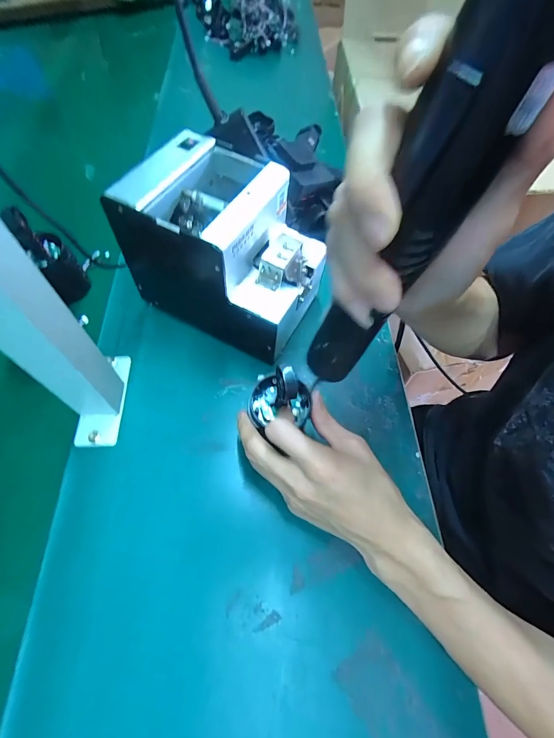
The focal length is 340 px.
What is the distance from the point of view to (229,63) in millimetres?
773

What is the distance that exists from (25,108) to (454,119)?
163.1 cm

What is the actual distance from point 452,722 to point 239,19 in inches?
46.19

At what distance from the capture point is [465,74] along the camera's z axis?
10.5 cm

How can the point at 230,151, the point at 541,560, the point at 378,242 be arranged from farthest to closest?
the point at 230,151 > the point at 541,560 > the point at 378,242

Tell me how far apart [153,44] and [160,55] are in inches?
1.07

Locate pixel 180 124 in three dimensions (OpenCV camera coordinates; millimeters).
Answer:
(-178, -455, 640)

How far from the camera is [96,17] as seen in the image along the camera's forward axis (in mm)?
816

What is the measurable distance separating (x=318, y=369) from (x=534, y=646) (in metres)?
0.245

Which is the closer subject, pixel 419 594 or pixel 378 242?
pixel 378 242

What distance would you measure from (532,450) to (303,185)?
0.388 meters

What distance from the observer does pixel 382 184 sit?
0.129 m

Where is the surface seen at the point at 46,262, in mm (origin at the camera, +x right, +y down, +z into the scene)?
(-258, -120, 386)

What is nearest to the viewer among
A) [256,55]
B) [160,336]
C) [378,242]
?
[378,242]

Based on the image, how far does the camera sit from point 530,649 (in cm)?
23.5

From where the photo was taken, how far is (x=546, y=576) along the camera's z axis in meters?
0.279

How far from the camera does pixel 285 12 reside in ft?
2.673

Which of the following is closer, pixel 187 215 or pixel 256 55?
pixel 187 215

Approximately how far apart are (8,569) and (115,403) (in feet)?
0.569

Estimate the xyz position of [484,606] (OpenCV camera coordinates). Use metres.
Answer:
(0.145, 0.166, 0.241)

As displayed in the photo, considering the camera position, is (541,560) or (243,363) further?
(243,363)

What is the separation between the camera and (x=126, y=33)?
2.768ft

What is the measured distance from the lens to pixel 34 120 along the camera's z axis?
48.57 inches
